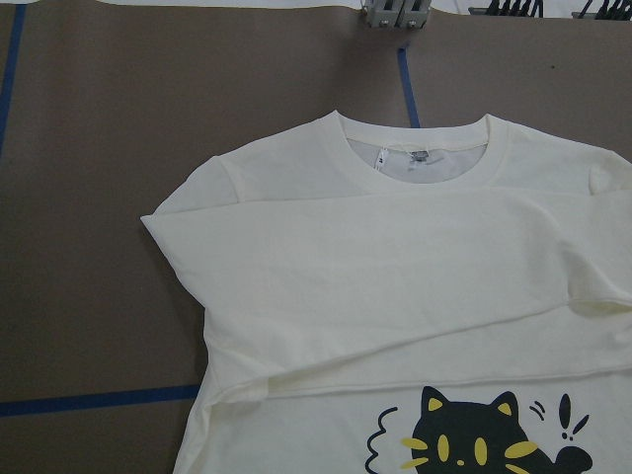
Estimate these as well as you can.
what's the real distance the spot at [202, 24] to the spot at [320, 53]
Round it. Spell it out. thirteen centimetres
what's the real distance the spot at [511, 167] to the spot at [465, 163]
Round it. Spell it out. five centimetres
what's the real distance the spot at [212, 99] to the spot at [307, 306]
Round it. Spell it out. twenty-three centimetres
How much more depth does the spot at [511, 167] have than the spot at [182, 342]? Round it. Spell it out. eleven centimetres
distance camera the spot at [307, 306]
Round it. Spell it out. thirty-nine centimetres
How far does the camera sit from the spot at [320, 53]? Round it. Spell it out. fifty centimetres
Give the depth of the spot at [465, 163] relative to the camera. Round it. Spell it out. forty-seven centimetres
